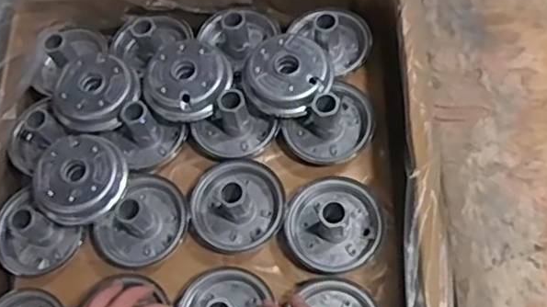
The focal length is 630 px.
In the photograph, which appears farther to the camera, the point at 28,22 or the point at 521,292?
the point at 28,22

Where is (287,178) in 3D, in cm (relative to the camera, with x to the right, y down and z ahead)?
(1.4, 2.6, 64.7)

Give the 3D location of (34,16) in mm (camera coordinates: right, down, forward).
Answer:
(-263, -151, 699)

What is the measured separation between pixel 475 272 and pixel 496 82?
0.20 meters

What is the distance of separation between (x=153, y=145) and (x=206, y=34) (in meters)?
0.14

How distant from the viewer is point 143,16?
0.71m

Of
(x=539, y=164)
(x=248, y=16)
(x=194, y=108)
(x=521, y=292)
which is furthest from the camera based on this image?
(x=248, y=16)

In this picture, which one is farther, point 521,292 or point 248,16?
point 248,16

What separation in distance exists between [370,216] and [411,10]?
0.21m

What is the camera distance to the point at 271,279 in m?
0.61

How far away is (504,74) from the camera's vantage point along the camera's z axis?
63.3 cm

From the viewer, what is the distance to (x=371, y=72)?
69.4cm

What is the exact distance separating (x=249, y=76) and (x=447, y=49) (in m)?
0.21

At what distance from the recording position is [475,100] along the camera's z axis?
2.044 feet

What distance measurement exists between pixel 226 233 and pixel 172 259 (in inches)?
2.33

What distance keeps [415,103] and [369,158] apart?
0.09 m

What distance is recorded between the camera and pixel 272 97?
0.63 m

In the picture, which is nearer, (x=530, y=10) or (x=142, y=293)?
(x=142, y=293)

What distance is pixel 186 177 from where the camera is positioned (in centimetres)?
66.6

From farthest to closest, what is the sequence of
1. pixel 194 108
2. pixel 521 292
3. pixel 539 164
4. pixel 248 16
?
1. pixel 248 16
2. pixel 194 108
3. pixel 539 164
4. pixel 521 292

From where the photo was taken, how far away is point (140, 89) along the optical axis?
0.66 meters

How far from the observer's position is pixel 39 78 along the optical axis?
0.71m

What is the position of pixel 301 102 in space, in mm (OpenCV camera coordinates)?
(27, -51, 630)
